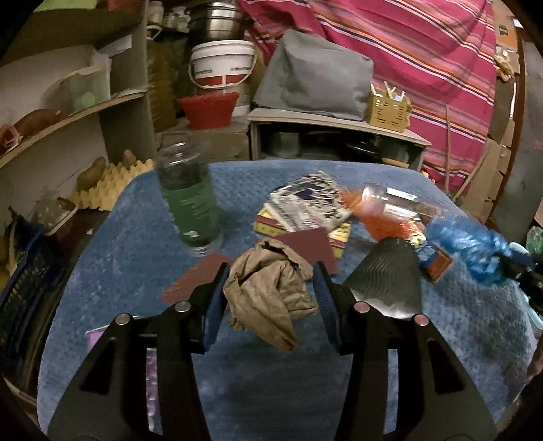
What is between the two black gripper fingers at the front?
A crumpled, light tan object that looks like wadded paper or cloth is between them.
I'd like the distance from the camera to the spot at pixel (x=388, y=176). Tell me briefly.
Roughly 41 cm from the viewpoint.
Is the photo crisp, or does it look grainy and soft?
Grainy and soft
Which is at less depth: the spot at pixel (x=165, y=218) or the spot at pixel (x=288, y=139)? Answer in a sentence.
The spot at pixel (x=165, y=218) is the nearer one.
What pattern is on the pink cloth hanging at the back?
It has stripes running across it.
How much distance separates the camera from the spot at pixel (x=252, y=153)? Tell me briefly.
Roughly 79 cm.
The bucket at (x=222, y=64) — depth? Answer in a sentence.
Its depth is about 70 cm.
